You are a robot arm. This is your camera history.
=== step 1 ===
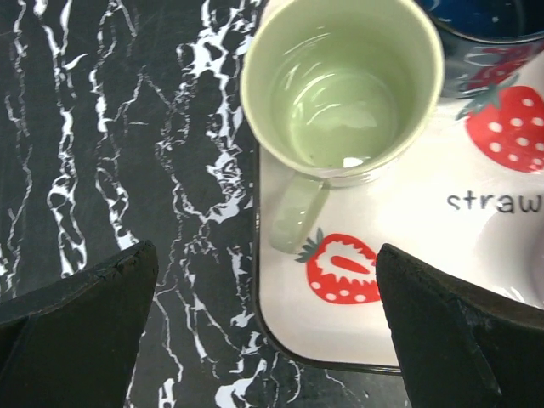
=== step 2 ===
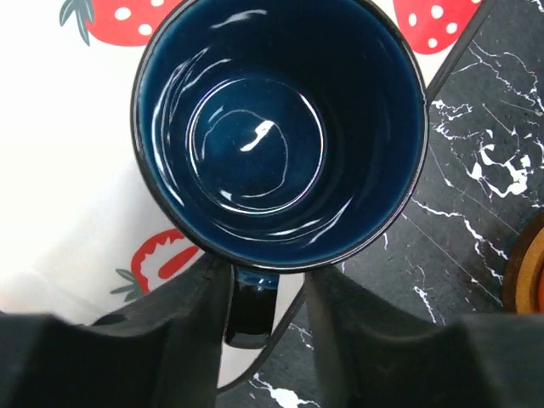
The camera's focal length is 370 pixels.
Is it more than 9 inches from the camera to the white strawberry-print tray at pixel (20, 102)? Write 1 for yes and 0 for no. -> 0
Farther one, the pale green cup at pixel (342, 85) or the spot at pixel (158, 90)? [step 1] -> the spot at pixel (158, 90)
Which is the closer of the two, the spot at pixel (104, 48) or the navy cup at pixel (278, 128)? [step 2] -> the navy cup at pixel (278, 128)
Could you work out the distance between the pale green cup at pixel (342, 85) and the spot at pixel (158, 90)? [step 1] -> 5.5 inches
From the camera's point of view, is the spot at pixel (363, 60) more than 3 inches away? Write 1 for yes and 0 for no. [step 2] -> 1
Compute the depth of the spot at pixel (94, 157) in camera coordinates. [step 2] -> 7.0 inches
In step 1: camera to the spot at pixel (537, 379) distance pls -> 2.4 inches
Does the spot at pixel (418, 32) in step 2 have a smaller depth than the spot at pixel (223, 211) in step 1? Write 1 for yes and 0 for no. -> 1
